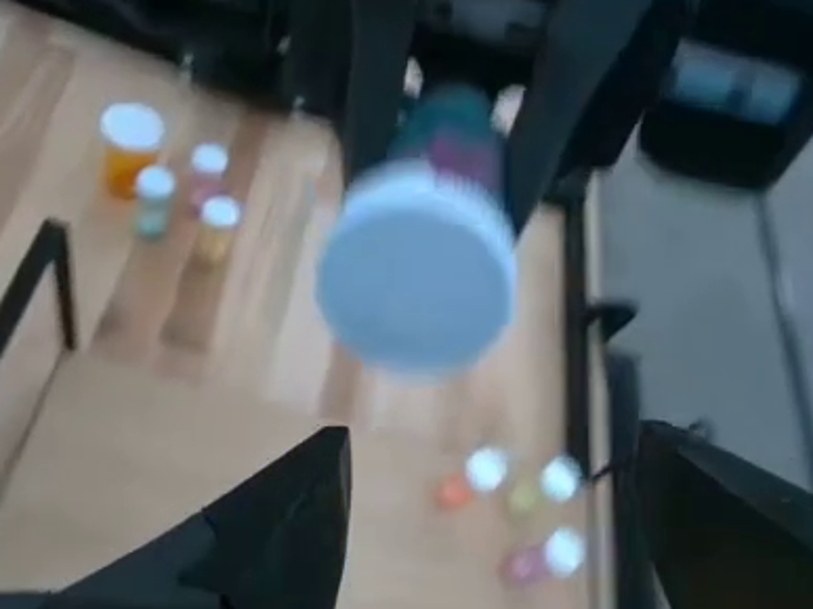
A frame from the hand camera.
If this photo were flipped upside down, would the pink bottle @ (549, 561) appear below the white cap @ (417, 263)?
no
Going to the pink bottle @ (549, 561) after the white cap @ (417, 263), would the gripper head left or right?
right
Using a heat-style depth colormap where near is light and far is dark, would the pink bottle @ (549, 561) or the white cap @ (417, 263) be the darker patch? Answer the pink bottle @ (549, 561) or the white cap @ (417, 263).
the pink bottle
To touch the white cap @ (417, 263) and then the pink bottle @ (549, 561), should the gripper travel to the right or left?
right
